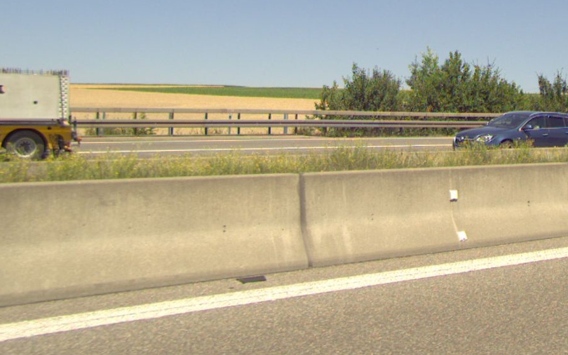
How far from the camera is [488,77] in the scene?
34.5 meters

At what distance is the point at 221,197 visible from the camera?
563cm

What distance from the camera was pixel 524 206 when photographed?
271 inches

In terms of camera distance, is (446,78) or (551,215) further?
(446,78)

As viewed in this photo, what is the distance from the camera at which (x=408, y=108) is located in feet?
96.9

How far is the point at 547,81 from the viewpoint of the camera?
3681 cm

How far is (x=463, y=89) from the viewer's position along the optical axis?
3475 centimetres

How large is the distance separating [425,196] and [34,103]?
12316 millimetres

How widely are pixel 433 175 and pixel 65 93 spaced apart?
39.8 ft

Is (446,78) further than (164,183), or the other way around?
(446,78)

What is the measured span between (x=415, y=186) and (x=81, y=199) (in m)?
3.12

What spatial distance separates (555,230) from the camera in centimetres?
688

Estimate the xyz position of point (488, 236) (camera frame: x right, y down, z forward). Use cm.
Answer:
(221, 62, 660)

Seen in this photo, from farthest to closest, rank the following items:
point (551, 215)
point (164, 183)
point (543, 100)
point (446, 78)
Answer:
1. point (543, 100)
2. point (446, 78)
3. point (551, 215)
4. point (164, 183)

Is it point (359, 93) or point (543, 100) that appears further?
point (543, 100)

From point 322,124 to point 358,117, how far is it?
4.92 meters

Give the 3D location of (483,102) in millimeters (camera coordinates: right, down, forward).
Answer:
(11613, -4123, 34921)

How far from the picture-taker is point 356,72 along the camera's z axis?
106 feet

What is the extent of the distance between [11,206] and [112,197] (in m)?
0.70

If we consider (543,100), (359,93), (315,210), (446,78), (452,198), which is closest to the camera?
(315,210)

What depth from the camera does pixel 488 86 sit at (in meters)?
34.2

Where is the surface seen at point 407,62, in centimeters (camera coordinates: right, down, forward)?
(723, -641, 3563)

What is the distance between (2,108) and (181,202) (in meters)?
11.9
